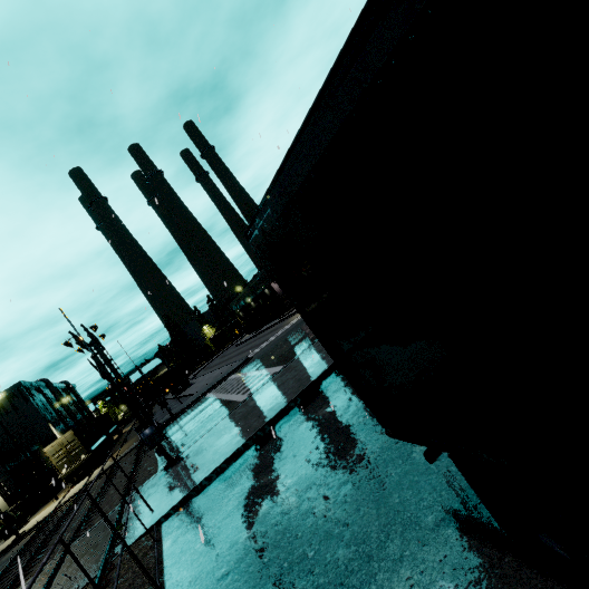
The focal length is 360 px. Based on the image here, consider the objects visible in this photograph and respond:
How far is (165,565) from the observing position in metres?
6.60

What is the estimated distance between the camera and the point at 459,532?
3.87 m

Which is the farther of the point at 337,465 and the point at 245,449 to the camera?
the point at 245,449

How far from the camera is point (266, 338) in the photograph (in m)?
41.6

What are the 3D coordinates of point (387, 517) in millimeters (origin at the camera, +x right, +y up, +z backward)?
(1224, -3019, -4706)

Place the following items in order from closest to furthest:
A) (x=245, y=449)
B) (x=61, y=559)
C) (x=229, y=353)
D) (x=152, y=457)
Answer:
1. (x=245, y=449)
2. (x=61, y=559)
3. (x=152, y=457)
4. (x=229, y=353)

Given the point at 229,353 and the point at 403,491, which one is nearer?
the point at 403,491

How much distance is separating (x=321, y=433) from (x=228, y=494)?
2.63 m

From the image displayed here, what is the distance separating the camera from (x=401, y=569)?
3.88 m

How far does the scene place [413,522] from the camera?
4.36 m

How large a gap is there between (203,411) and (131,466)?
506cm

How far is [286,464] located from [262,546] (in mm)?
2514

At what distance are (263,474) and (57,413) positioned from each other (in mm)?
69341

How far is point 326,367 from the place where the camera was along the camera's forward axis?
38.0 ft

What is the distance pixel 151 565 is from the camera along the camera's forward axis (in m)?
6.84

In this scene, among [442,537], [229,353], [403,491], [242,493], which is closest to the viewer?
[442,537]

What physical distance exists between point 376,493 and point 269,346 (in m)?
26.6

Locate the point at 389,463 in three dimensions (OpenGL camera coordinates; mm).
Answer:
(1516, -2793, -5726)

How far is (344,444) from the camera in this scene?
7.24 m

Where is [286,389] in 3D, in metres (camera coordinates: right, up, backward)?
(-0.33, -3.48, -12.29)

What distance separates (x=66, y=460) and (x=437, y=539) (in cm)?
3572

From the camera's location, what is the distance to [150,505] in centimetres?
947

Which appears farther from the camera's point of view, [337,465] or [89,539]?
[89,539]
